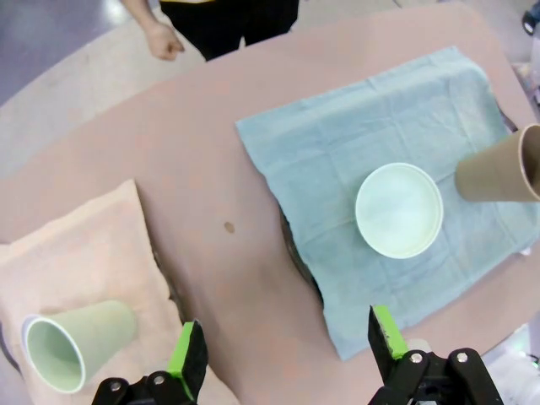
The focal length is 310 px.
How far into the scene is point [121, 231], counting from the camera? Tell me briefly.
Point [121, 231] lies at roughly 378mm from the camera.
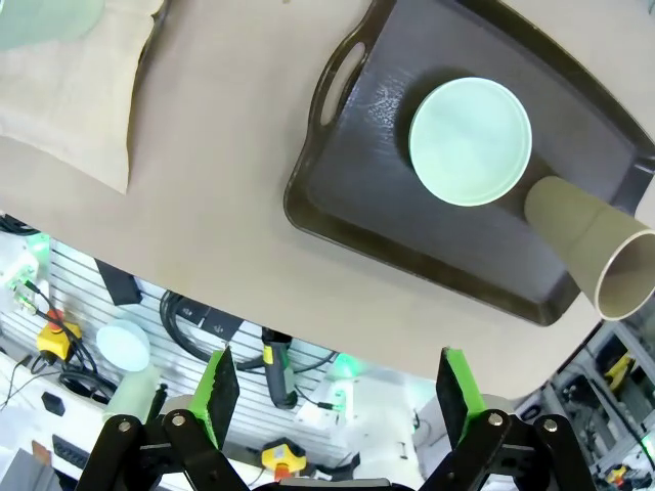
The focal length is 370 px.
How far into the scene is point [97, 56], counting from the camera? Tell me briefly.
Point [97, 56] lies at roughly 270mm from the camera.
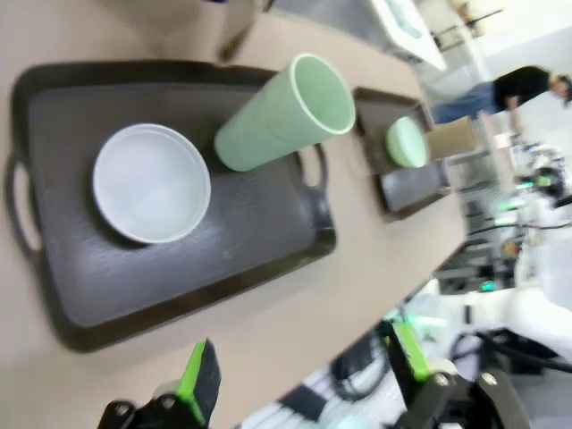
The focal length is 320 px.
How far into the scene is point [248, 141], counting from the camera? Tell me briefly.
Point [248, 141] lies at roughly 357mm from the camera.
